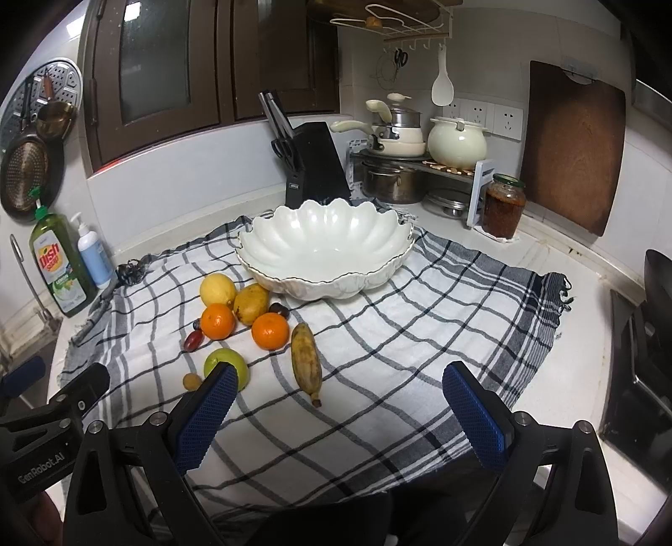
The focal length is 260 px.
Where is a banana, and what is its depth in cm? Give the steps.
Pixel: (306, 366)
Edge pixels: (292, 369), (319, 362)
Size in pixels = √((319 - 292)² + (369 - 362)²) = 28 px
Actual size ≈ 2.9 cm
Distance = focal length × actual size / size in pixels = 260 × 2.9 / 28 = 26.9 cm
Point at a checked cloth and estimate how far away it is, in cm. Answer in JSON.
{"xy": [383, 427], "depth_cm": 22.9}
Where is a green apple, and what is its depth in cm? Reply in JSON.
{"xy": [222, 355], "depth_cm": 24.1}
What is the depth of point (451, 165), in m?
0.550
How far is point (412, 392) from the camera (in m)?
0.255
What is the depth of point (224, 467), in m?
0.183
